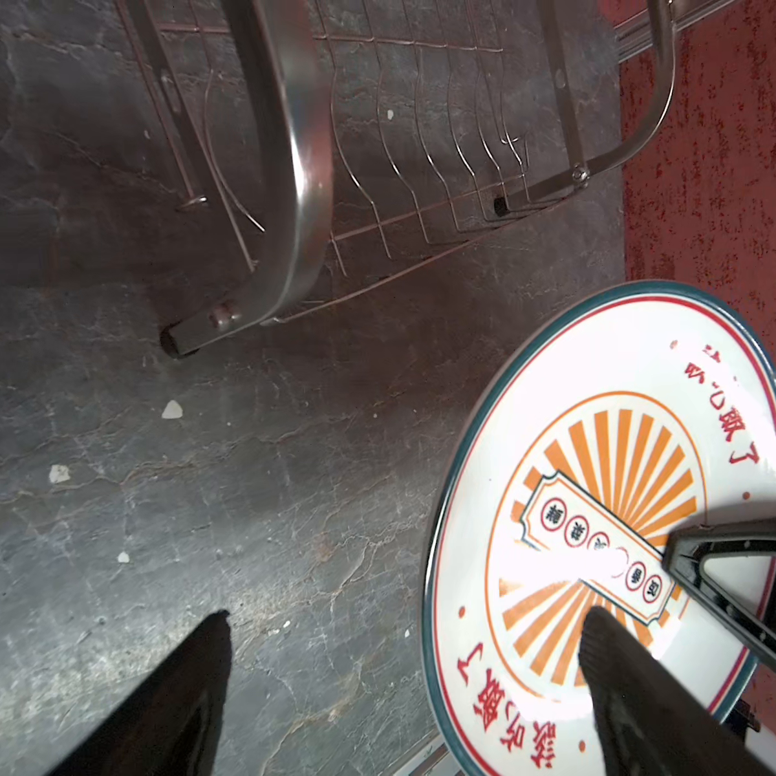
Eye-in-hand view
> Distance, please: fingertips to the dish rack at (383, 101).
Measured at the fingertips, my distance to the dish rack is 32.2 centimeters.
> Operator check: the top plate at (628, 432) left or right of TCP?
The top plate lies to the gripper's right.
> how far till the fingertips are even with the top plate
In the pointing direction, the distance still to close between the jaws and the top plate is 7.7 centimeters.
